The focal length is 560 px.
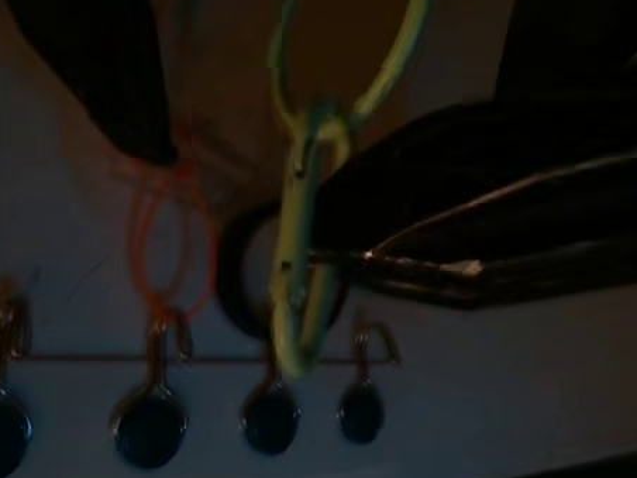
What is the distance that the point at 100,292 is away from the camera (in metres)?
0.138

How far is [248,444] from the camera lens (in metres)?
0.168

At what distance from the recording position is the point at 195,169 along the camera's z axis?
15.4 centimetres

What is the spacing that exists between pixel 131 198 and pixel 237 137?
36 mm

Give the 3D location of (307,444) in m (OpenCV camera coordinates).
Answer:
(-0.004, 0.067, 0.183)

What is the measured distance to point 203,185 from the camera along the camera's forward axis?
15.6cm

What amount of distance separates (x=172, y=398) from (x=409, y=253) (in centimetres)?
10.2

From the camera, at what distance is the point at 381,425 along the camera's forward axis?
205 mm

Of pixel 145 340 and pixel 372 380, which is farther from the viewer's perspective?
pixel 372 380

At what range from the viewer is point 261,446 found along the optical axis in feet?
0.561

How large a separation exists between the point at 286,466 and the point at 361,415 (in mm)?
34

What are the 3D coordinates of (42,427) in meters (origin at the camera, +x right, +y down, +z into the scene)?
(-0.066, 0.045, 0.130)

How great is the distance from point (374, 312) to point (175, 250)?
0.080 meters

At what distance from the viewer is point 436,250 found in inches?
2.86

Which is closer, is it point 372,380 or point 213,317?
point 213,317

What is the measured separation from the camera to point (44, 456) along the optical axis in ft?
0.427

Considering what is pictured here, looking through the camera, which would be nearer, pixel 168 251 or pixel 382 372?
pixel 168 251
